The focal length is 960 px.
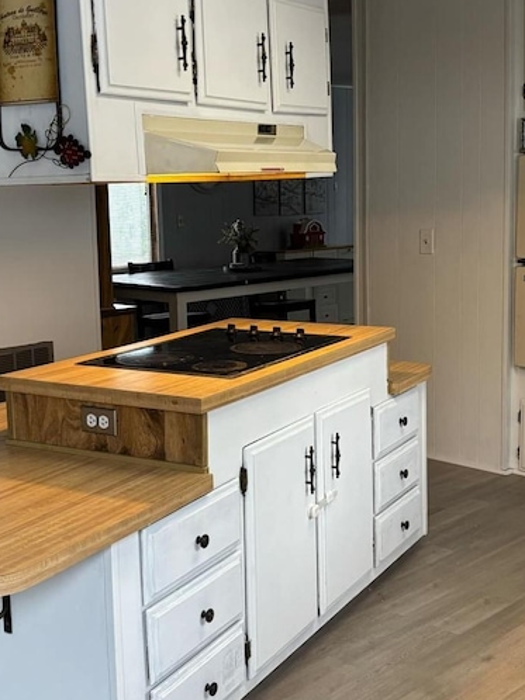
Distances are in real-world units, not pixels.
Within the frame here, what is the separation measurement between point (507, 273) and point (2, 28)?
280cm

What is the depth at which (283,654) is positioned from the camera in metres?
2.90

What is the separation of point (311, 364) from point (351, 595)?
89 cm

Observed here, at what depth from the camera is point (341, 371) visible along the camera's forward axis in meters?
3.18

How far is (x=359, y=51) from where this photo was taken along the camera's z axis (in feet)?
16.3

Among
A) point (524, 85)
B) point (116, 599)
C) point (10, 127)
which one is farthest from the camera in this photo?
point (524, 85)

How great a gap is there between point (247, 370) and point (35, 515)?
2.75 feet

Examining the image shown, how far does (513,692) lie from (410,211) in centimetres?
274

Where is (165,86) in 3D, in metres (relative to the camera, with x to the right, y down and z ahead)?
(-0.29, -0.78, 2.80)

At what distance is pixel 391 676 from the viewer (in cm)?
287

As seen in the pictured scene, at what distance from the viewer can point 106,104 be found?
256cm

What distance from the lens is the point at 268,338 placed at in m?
3.35

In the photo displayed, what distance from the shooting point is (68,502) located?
2.22 metres

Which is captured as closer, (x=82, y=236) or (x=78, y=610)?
(x=78, y=610)

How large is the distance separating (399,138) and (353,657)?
2.83m

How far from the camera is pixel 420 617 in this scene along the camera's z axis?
3251mm

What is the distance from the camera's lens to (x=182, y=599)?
93.8 inches

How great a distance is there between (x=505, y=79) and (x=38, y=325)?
2.53 metres

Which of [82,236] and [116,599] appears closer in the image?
[116,599]

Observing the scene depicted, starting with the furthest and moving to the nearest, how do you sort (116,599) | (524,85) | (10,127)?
1. (524,85)
2. (10,127)
3. (116,599)

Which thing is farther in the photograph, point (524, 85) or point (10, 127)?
point (524, 85)

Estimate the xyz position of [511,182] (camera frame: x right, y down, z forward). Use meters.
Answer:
(1.18, -0.79, 4.50)

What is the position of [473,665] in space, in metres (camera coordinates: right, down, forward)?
(0.64, 0.95, 2.92)
